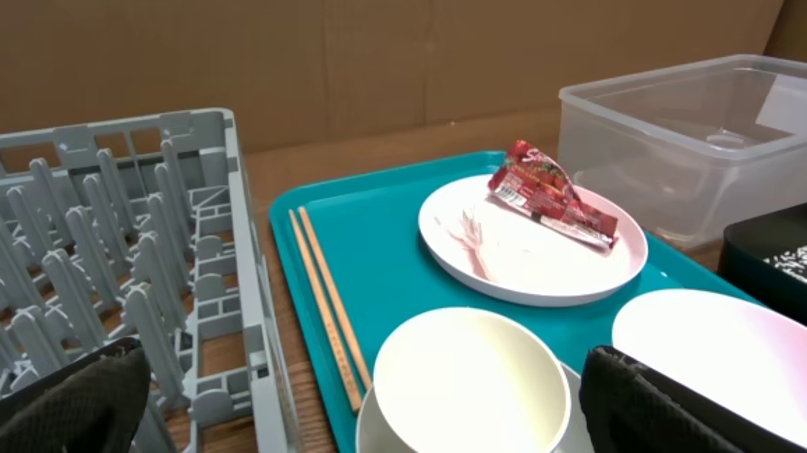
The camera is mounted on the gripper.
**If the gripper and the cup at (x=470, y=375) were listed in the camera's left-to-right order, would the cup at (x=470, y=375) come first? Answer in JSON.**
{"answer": "no"}

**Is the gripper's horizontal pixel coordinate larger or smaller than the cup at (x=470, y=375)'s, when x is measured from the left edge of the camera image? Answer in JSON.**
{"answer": "smaller"}

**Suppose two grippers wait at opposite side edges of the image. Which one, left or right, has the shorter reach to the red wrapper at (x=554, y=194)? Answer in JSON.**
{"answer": "right"}

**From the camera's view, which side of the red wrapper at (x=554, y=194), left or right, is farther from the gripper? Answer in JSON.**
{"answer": "right"}

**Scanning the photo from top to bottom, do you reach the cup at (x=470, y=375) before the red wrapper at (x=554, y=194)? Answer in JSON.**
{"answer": "no"}

